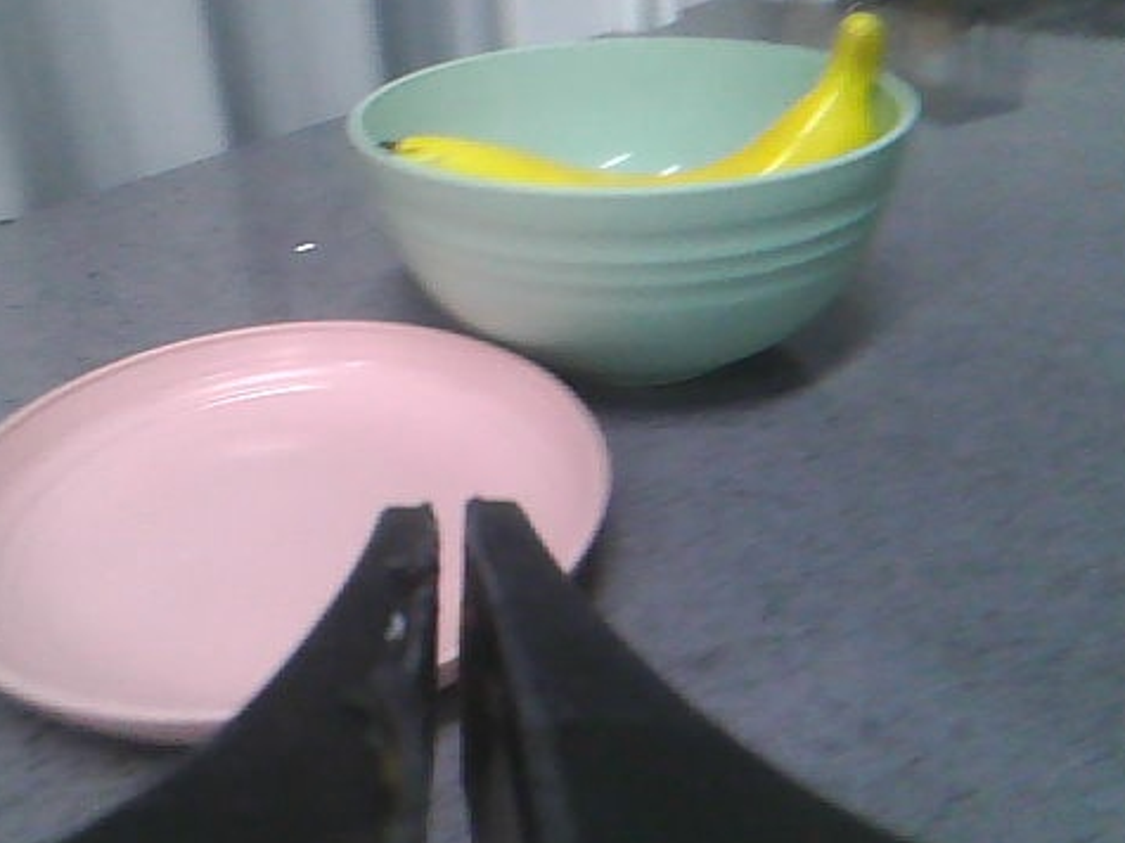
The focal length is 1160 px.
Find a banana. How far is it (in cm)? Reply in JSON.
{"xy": [832, 119], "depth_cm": 41.0}
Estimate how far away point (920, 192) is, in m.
0.576
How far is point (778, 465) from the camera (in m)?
0.374
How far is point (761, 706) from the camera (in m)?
0.283
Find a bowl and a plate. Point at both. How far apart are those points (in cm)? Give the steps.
Bowl: pixel (626, 285), depth ≈ 34.7 cm
Plate: pixel (138, 545), depth ≈ 35.4 cm
Offset in the image plane ≈ 16.6 cm
Depth offset = 35.4 - 34.7 = 0.7 cm
Straight-line distance = √(offset in the image plane² + depth offset²) = √(16.6² + 0.7²) = 16.6 cm
